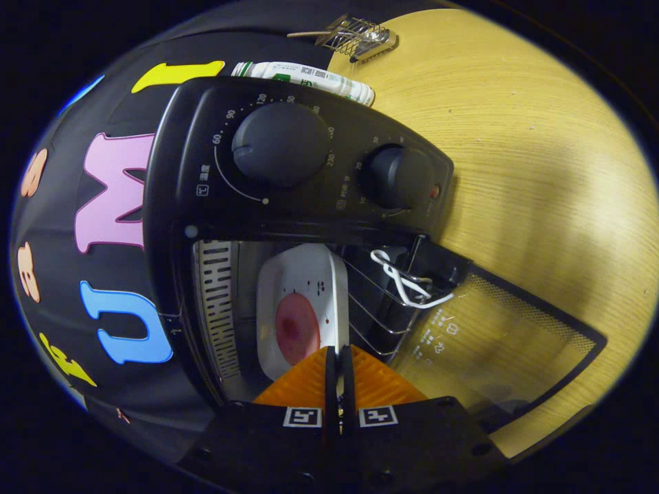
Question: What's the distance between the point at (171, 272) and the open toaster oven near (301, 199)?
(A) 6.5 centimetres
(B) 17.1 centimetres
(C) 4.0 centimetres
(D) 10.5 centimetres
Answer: (A)

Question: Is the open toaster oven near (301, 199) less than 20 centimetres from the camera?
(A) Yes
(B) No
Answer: (A)

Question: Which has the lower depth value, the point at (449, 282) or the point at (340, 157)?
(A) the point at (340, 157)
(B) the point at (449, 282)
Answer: (A)

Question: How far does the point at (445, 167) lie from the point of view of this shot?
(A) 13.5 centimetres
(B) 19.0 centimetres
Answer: (A)

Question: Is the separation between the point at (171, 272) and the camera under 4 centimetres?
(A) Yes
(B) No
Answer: (B)

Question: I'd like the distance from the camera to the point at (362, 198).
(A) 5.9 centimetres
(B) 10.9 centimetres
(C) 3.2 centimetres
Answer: (B)

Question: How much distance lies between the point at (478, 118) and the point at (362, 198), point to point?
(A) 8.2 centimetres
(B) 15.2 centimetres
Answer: (B)

